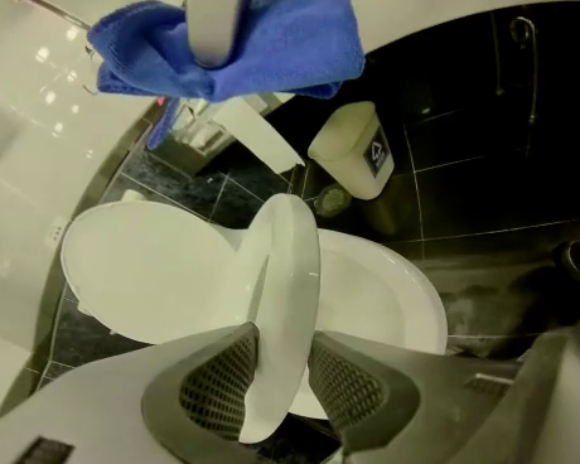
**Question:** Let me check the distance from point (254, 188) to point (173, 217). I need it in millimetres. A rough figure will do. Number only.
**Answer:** 564

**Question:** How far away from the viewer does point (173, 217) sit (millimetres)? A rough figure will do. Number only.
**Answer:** 451

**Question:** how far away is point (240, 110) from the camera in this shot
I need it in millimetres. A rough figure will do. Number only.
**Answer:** 376

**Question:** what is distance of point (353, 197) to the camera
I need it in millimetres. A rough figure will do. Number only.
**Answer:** 849

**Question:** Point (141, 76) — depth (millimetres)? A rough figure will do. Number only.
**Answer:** 64

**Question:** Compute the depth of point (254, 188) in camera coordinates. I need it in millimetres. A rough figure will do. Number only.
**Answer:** 969

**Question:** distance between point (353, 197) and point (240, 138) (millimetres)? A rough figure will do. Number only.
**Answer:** 582

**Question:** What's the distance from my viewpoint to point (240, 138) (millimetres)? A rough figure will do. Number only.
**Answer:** 455

